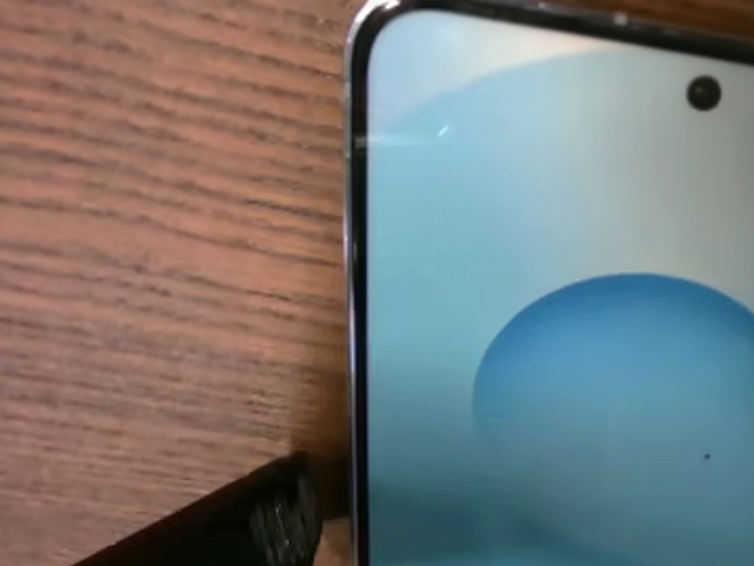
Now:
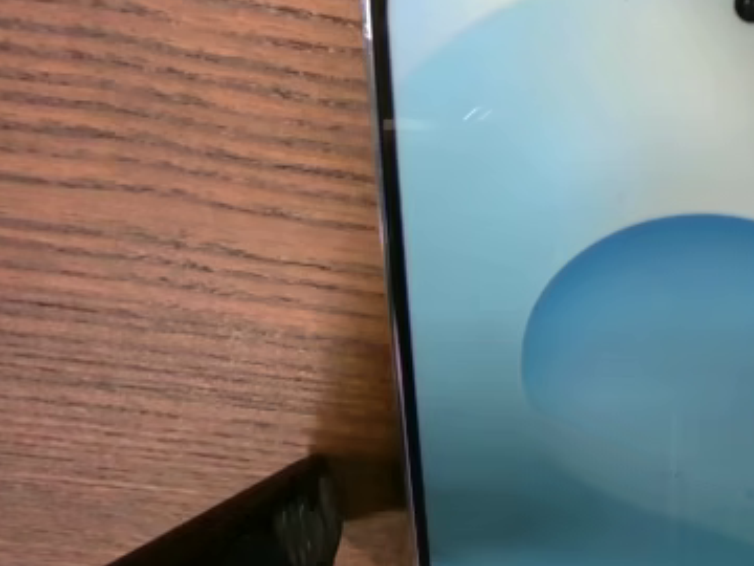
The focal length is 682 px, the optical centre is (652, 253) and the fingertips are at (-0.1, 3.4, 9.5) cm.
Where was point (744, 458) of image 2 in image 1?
[675, 494]
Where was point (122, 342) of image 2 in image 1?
[71, 360]
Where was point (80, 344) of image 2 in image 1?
[26, 359]
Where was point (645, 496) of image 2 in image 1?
[581, 526]
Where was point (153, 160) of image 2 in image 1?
[122, 187]
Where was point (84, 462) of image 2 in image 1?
[18, 475]
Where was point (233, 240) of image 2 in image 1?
[195, 267]
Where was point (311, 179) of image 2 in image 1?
[278, 215]
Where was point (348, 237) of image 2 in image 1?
[311, 271]
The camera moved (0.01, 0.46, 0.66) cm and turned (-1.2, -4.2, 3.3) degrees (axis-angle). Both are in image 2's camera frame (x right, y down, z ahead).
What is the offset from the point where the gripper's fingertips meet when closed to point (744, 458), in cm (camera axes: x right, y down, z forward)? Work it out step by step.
Same point in image 1: (675, 494)
Lens distortion: small
With the camera's turn undone = (675, 494) rotated by (1.2, 4.2, -3.3) degrees = (738, 476)
Parallax in y = 476 - 458 = 18 px
Pixels from centre = 476 - 253 = 223 px
Depth = (focal length · move down - pixels from centre · move ahead) / parallax = (682 · 0.46 - 223 · 0.66) / 18 = (313.72 - 147.18) / 18 = 166.54 / 18 = 9.3 cm
Right of the camera = (x - centre x) · depth / focal length = (744 - 652) · 9.3 / 682 = 1.3 cm
Down from the camera = (y - centre y) · depth / focal length = (458 - 253) · 9.3 / 682 = 2.8 cm
From the fingertips = (right, down, depth) - fingertips = (1.3, 2.8, 9.3) - (-0.1, 3.4, 9.5) = (1.4, -0.6, -0.2) cm
Is that point where the fingertips would close? yes
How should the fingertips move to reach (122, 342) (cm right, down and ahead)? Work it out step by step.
Same point in image 1: (71, 360)
Lens distortion: small
With the camera's turn undone = (71, 360) rotated by (1.2, 4.2, -3.3) degrees = (160, 370)
Parallax in x = 160 - 122 = 38 px
Pixels from centre = 160 - 652 = -492 px
Depth = (focal length · move right - pixels from centre · move ahead) / parallax = (682 · 0.01 - (-492) · 0.66) / 38 = (6.82 - (-324.72)) / 38 = 331.54 / 38 = 8.7 cm
Right of the camera = (x - centre x) · depth / focal length = (122 - 652) · 8.7 / 682 = -6.8 cm
Down from the camera = (y - centre y) · depth / focal length = (342 - 253) · 8.7 / 682 = 1.1 cm
From the fingertips = (right, down, depth) - fingertips = (-6.8, 1.1, 8.7) - (-0.1, 3.4, 9.5) = (-6.7, -2.3, -0.8) cm
Is that point where the fingertips would close? no
